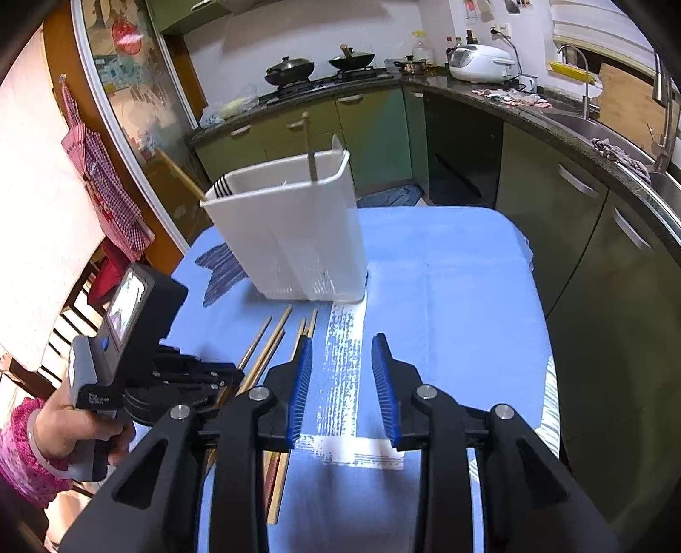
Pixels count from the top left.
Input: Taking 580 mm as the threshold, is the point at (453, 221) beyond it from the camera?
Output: nope
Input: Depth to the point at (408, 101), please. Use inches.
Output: The point at (408, 101) sits about 46.5 in away.
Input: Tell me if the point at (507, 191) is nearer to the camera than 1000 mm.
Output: yep
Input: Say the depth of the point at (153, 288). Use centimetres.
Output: 14.1 cm from the camera.
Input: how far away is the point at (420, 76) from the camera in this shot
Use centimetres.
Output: The camera is 110.6 cm from the point at (420, 76).
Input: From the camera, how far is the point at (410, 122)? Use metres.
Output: Close to 1.303 m.
